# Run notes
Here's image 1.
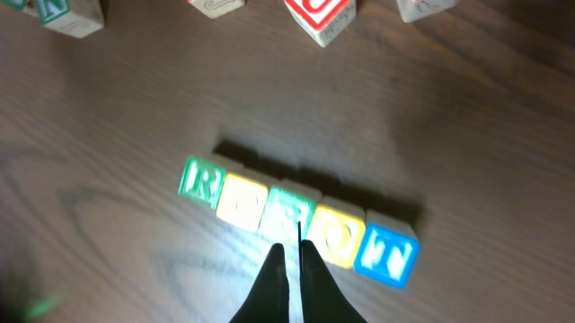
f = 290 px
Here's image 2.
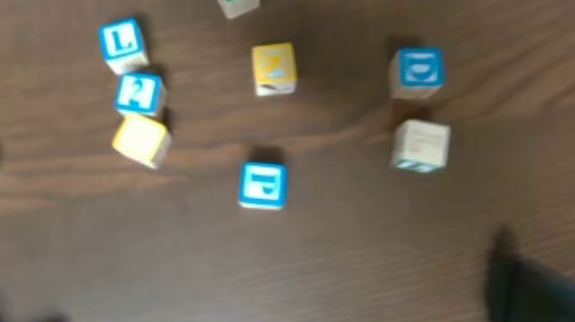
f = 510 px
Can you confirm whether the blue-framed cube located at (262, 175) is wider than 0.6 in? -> yep
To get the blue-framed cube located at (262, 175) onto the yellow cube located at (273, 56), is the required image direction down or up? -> up
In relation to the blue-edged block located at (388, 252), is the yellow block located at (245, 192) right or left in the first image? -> left
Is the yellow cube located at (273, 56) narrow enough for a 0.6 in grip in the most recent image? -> nope
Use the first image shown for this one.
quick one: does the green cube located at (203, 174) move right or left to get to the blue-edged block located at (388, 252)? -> right
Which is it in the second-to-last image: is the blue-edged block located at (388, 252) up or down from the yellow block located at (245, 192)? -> down
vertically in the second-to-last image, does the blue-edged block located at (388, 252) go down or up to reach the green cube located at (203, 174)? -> up
